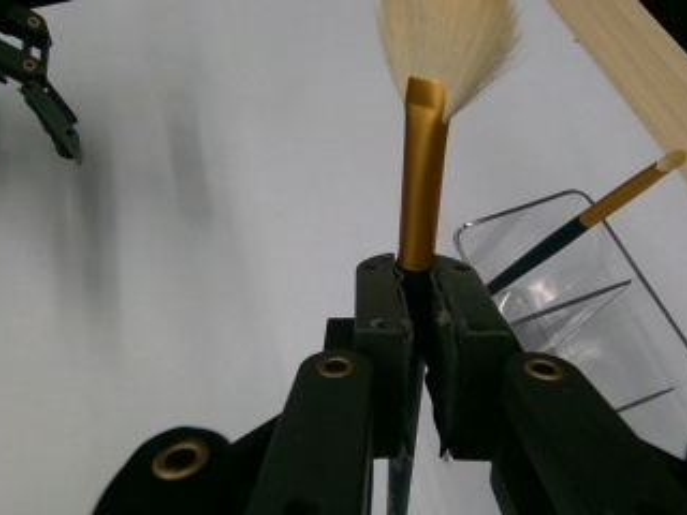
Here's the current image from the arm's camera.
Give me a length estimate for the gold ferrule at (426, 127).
I'd say 36 mm.
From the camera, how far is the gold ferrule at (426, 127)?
Maybe 84 mm.
